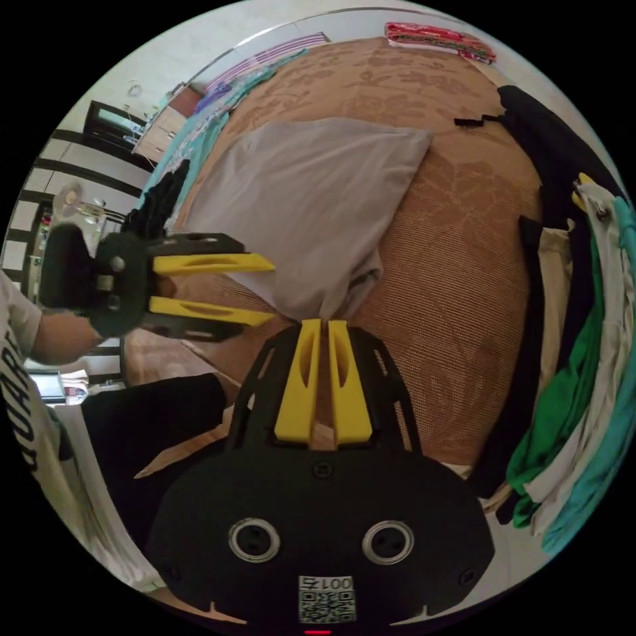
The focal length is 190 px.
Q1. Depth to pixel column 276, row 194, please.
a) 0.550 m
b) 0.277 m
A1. b

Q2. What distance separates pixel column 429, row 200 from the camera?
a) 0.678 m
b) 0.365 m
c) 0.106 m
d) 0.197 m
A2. d

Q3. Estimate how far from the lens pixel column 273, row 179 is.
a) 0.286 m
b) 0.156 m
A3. a

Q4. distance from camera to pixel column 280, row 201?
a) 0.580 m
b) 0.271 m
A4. b

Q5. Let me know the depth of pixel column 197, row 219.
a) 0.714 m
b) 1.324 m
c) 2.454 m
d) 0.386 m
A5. d

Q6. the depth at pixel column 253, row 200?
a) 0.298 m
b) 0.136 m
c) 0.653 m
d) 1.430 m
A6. a

